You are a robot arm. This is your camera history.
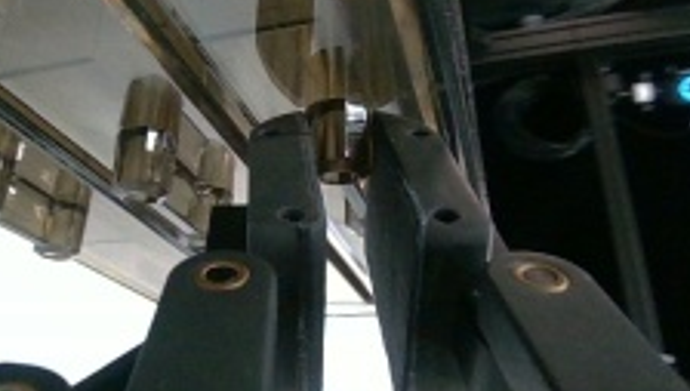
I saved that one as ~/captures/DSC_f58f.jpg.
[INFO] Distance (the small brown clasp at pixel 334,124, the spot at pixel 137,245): 94 millimeters
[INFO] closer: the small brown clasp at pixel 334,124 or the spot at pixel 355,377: The small brown clasp at pixel 334,124
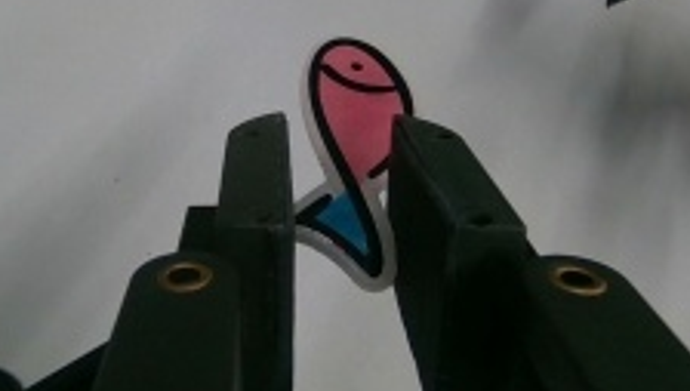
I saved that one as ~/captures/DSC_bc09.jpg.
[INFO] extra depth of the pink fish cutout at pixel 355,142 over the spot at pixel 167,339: 37 millimeters
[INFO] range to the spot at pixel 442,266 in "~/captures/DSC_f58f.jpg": 80 millimeters
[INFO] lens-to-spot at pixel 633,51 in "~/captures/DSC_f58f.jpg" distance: 1531 millimeters
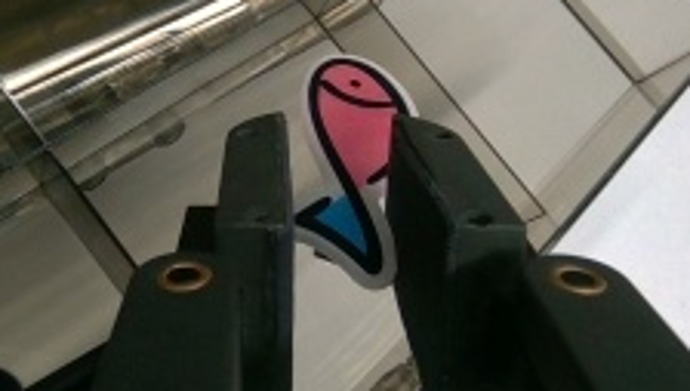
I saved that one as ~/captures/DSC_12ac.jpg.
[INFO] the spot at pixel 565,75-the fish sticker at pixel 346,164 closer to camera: The fish sticker at pixel 346,164
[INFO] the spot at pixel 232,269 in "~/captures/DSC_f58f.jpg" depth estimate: 72 millimeters
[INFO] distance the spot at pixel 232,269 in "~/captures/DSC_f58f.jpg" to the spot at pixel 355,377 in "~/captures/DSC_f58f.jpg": 378 millimeters
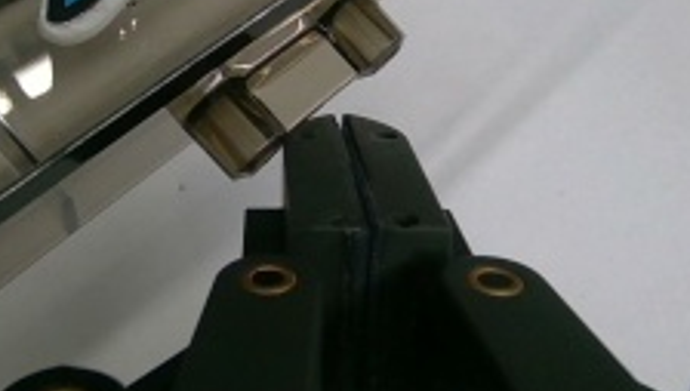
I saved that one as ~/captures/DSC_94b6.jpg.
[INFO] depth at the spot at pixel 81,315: 155 millimeters
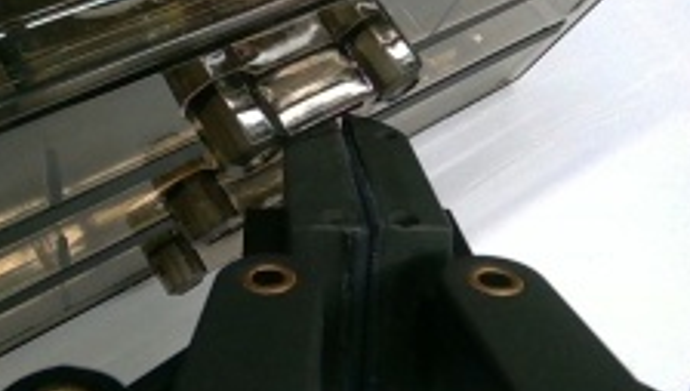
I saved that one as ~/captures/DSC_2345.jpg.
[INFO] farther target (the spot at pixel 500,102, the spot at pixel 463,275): The spot at pixel 500,102
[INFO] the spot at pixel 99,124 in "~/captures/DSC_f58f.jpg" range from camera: 91 millimeters
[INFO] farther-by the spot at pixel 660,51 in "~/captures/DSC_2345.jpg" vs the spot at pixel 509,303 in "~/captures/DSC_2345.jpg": 184 millimeters
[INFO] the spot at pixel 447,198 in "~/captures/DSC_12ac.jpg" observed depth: 81 millimeters
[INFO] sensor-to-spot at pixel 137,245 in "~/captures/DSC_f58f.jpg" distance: 165 millimeters
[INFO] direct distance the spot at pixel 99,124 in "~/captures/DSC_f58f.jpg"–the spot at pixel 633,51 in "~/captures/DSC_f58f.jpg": 1621 millimeters
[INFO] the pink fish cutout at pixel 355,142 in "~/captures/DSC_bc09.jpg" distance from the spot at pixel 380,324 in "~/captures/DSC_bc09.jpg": 144 millimeters
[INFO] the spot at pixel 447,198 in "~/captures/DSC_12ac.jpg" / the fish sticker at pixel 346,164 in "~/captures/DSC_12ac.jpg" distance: 22 millimeters
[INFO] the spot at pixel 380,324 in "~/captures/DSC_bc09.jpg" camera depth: 234 millimeters
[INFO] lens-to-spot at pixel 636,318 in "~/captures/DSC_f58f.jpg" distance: 1345 millimeters
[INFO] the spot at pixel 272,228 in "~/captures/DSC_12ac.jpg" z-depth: 77 millimeters
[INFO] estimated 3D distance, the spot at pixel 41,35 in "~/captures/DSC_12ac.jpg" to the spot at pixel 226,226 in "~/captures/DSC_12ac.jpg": 152 millimeters
